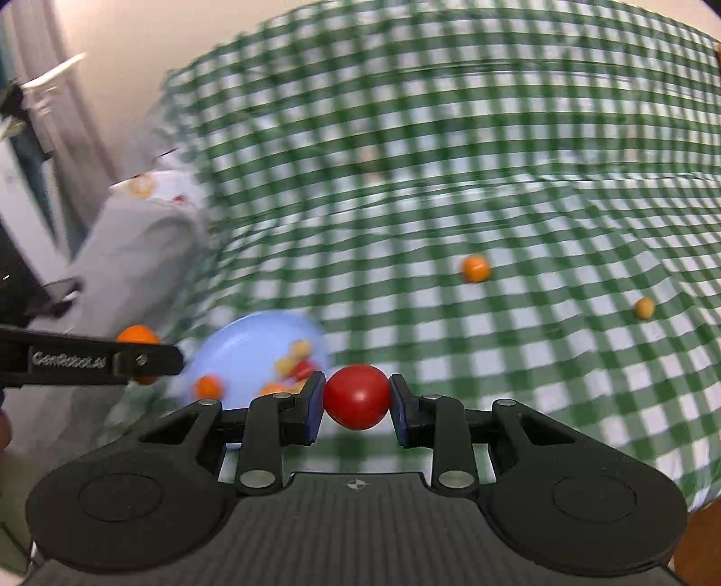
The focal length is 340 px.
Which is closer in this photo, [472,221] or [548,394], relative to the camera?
[548,394]

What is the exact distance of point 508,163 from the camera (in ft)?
1.95

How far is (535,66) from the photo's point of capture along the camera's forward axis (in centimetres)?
46.8

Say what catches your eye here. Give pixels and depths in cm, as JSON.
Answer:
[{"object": "small red tomato", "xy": [357, 397], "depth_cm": 12.5}]

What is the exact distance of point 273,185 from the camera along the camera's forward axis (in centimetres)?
66.8

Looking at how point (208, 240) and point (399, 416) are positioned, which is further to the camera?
point (208, 240)

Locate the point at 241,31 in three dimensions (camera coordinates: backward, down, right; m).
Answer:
(-0.511, -0.569, -0.244)

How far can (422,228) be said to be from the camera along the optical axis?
1.792ft

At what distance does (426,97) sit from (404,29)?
0.15m

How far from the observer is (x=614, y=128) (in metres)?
0.49

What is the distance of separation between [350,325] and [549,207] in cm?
40.2

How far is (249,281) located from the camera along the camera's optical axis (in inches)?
20.63

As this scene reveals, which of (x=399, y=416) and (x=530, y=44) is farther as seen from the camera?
(x=530, y=44)

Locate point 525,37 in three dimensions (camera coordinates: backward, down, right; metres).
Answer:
(-0.440, -0.509, 0.326)

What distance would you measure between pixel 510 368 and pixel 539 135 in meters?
0.50

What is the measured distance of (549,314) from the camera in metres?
0.37

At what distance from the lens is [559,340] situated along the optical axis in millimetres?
337

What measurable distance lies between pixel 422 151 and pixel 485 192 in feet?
0.50
